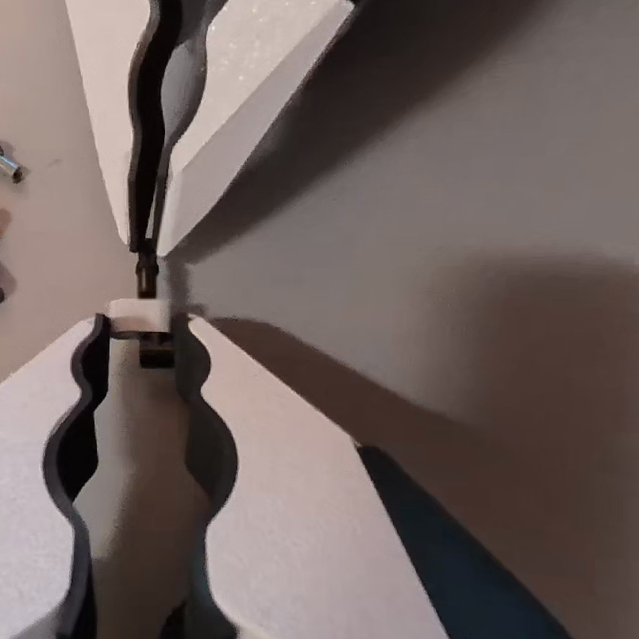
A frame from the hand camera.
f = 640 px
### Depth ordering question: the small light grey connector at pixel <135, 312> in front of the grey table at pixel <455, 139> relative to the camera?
yes

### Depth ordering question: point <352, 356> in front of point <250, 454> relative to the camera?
no

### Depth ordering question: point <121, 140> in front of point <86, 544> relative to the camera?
no

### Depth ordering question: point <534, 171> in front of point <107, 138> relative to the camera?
no

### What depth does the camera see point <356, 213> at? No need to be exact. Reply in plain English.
The camera is 18 centimeters from point <356, 213>.

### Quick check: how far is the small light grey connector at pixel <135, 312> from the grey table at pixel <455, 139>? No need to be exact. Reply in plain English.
That's roughly 10 centimeters.

